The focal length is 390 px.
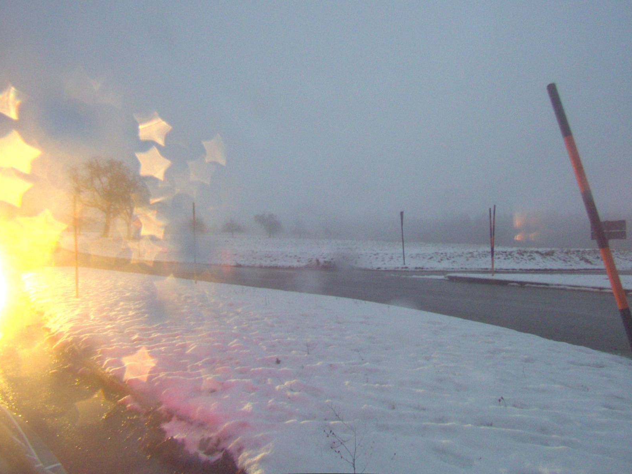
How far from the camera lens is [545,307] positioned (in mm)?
7941

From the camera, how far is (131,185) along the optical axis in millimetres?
41957

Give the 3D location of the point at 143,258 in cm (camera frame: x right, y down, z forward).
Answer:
(-1191, 146, 2792)

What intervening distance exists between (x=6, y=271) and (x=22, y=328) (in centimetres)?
1502

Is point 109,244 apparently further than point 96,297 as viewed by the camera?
Yes

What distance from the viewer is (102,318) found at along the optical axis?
25.2 ft

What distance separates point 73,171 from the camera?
4796 cm

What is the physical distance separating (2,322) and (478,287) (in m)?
11.0

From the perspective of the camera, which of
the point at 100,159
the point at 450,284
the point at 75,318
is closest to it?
the point at 75,318

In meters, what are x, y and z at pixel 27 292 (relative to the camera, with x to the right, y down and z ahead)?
(-7.97, 1.50, 11.31)

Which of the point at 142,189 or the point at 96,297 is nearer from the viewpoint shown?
the point at 96,297

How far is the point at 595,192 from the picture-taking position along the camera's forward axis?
2.13 m

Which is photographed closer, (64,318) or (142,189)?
(64,318)

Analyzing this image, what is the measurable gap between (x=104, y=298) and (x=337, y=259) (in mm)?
15558

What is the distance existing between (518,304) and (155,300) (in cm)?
757

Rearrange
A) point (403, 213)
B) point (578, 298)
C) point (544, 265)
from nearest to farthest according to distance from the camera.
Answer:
point (578, 298)
point (403, 213)
point (544, 265)

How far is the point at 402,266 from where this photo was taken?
21.4 m

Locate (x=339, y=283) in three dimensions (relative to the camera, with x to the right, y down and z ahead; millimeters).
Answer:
(771, 1432, 12573)

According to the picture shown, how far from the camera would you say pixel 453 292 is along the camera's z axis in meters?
10.1

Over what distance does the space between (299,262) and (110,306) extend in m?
16.3

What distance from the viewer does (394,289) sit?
35.5ft

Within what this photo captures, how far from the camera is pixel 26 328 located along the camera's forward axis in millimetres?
7039

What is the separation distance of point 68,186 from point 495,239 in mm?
44675
